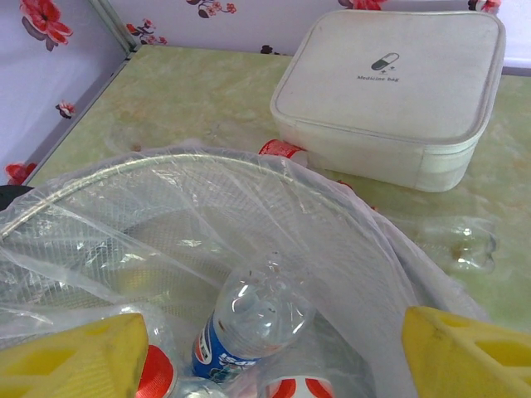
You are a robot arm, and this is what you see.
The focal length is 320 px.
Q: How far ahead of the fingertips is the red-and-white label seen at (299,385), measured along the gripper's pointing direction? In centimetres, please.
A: That'd be 9.4 cm.
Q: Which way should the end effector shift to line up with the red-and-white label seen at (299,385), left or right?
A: I'd say right.
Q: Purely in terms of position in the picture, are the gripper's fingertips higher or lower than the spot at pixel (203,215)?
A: The gripper's fingertips are lower in the picture.
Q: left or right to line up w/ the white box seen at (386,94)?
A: Should be right.
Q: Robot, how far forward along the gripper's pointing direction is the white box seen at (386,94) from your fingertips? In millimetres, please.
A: Roughly 337 mm ahead of the tips.
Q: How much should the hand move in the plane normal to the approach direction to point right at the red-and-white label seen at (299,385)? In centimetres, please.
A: The gripper should go 2.3 cm right and 16.1 cm down.
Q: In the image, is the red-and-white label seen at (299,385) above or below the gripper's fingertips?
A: In the image, the red-and-white label seen at (299,385) is below the gripper's fingertips.
